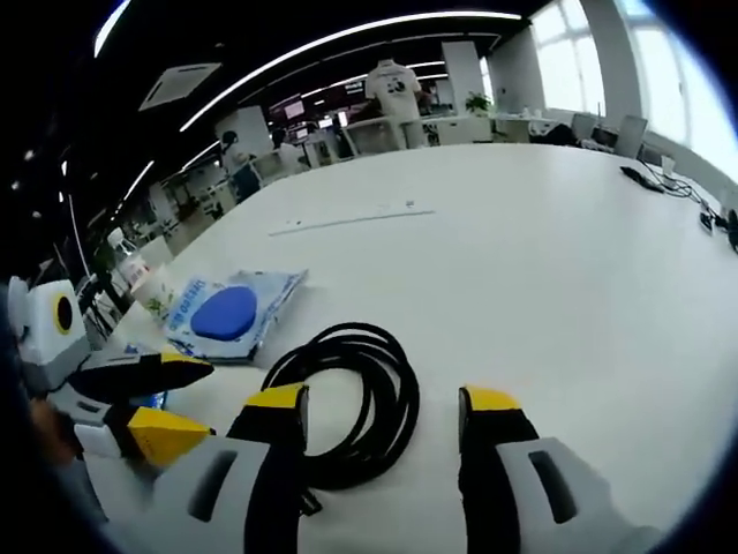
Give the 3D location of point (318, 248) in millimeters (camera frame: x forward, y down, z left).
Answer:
(318, -44, 82)

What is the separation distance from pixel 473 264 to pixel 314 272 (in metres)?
0.173

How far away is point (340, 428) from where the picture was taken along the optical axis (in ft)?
0.418

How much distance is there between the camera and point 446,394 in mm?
132

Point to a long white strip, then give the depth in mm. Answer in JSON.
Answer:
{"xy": [352, 216], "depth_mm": 379}

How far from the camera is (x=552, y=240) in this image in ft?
0.721

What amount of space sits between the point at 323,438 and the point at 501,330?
0.139m

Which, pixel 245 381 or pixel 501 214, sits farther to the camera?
pixel 501 214

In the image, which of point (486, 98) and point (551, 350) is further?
point (486, 98)

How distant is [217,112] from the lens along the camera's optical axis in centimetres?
376.3

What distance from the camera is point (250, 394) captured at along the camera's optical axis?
15.7 centimetres

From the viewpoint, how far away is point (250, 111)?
4238 millimetres

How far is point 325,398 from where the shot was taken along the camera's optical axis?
0.146 metres

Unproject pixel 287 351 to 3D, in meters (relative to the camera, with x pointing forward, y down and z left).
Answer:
(0.187, 0.059, 0.077)

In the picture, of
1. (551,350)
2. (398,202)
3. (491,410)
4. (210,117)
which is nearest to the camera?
(491,410)

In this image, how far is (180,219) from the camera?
4096 millimetres

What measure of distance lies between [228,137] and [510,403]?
3569mm

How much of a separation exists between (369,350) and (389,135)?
180.5 centimetres

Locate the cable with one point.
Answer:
(345, 398)
